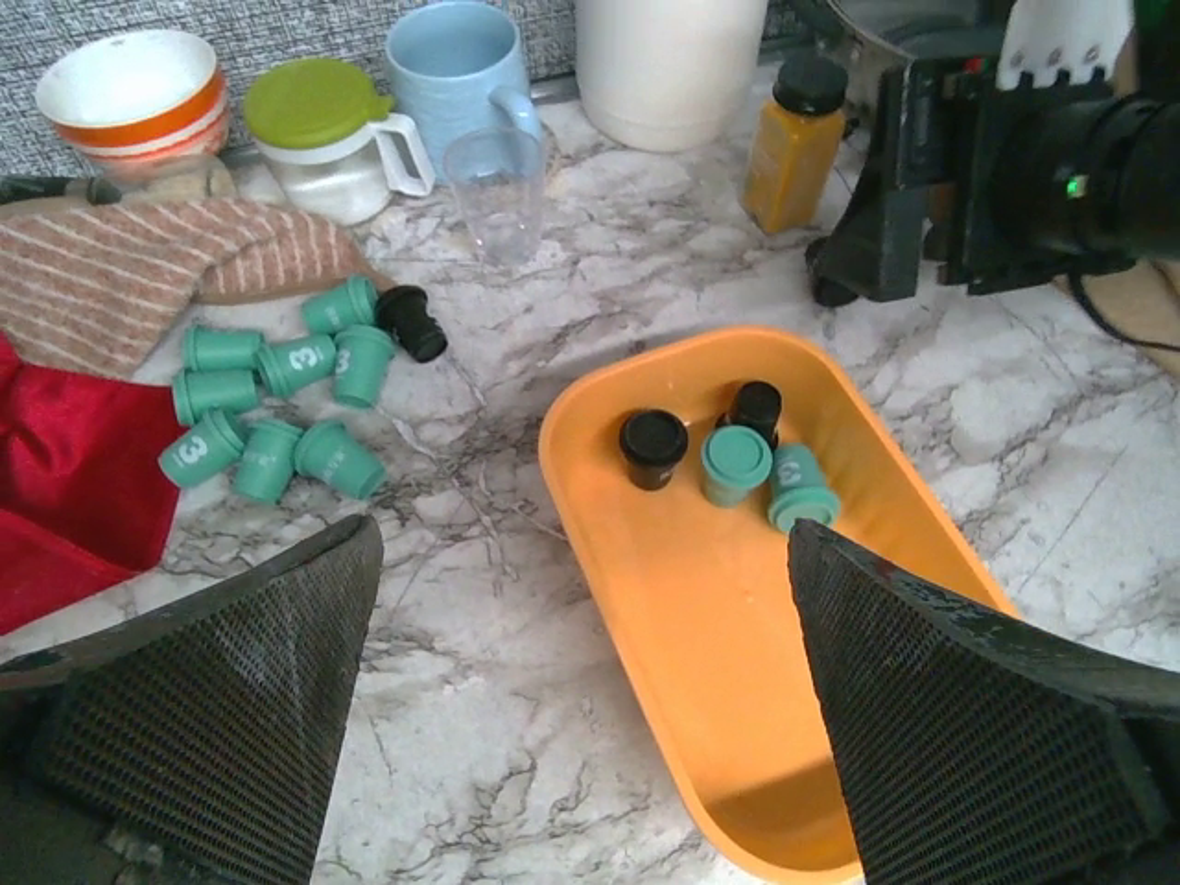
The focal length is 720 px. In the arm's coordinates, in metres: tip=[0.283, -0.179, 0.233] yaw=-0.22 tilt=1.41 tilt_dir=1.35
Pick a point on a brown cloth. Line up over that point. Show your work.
Brown cloth: at (96, 277)
Spot straight below the gripper: (574, 725)
Error right in the picture ≈ -0.288 m
Error up in the picture ≈ 0.244 m
Picture right, in the arm's axes = (cos(yaw), sin(yaw)) = (cos(-0.22), sin(-0.22)) = (0.976, -0.218)
Picture up, in the arm's axes = (-sin(yaw), cos(yaw)) = (0.218, 0.976)
Move = error right × picture right + error up × picture up = -0.288 × (0.976, -0.218) + 0.244 × (0.218, 0.976) = (-0.228, 0.301) m
Target = tip + move = (0.283, -0.179) + (-0.228, 0.301) = (0.055, 0.122) m
Length of the move = √((-0.228)² + 0.301²) = 0.378 m
Lined up already (within 0.02 m)? 0.378 ≥ 0.02, so no
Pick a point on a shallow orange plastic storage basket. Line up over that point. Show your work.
Shallow orange plastic storage basket: at (686, 576)
Spot straight below the gripper: (574, 725)
Error right in the picture ≈ 0.058 m
Error up in the picture ≈ 0.074 m
Picture right, in the arm's axes = (cos(yaw), sin(yaw)) = (cos(-0.22), sin(-0.22)) = (0.976, -0.218)
Picture up, in the arm's axes = (-sin(yaw), cos(yaw)) = (0.218, 0.976)
Move = error right × picture right + error up × picture up = 0.058 × (0.976, -0.218) + 0.074 × (0.218, 0.976) = (0.073, 0.060) m
Target = tip + move = (0.283, -0.179) + (0.073, 0.060) = (0.356, -0.119) m
Length of the move = √(0.073² + 0.060²) = 0.094 m
Lined up already (within 0.02 m)? 0.094 ≥ 0.02, so no
